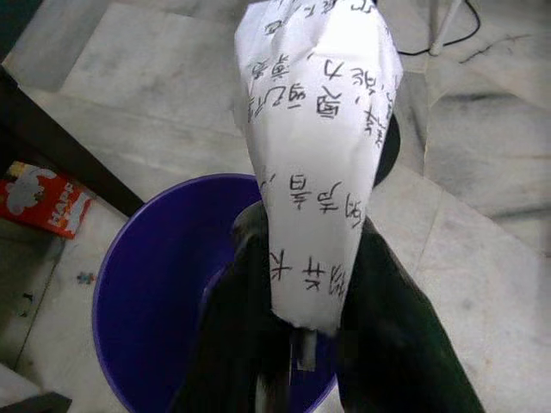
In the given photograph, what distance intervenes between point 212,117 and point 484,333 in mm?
669

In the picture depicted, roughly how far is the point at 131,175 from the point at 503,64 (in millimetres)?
865

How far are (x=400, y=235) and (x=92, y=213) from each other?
24.01 inches

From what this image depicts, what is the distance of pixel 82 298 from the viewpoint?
654 millimetres

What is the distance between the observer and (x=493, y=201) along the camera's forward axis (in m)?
0.696

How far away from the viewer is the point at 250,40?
75mm

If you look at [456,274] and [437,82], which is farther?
[437,82]

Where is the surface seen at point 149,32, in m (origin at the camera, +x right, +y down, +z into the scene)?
(-0.299, -0.409, 0.831)

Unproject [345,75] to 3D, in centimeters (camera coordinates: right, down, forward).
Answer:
(1.3, -2.3, 6.2)

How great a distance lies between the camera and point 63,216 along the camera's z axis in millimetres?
627

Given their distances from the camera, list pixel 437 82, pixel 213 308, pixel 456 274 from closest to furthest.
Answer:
pixel 213 308, pixel 456 274, pixel 437 82

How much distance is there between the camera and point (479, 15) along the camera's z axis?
84.4 centimetres

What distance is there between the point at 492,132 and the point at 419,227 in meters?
0.281

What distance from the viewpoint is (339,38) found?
0.064 metres

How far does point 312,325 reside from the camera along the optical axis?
6.0 centimetres

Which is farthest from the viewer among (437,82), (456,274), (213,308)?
(437,82)

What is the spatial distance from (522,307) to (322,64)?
2.469ft

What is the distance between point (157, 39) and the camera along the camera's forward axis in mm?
824

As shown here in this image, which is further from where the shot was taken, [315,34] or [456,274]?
[456,274]

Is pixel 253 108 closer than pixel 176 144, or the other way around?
pixel 253 108

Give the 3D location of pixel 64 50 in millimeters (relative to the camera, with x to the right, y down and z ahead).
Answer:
(-495, -361, 823)

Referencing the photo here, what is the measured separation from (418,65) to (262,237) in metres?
0.856

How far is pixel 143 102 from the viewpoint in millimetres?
771
